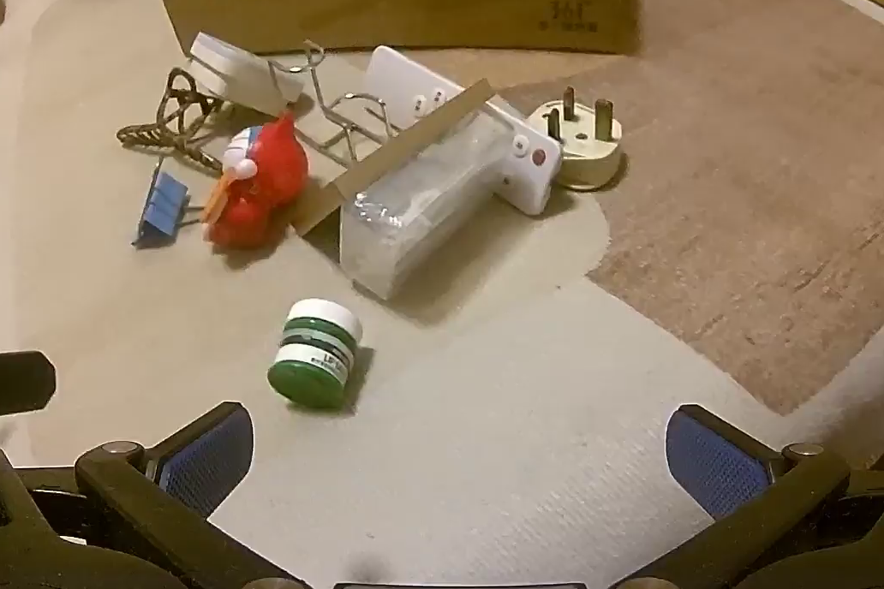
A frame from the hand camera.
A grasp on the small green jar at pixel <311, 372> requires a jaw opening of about 1 inch.
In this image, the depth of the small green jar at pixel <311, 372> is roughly 9 inches.
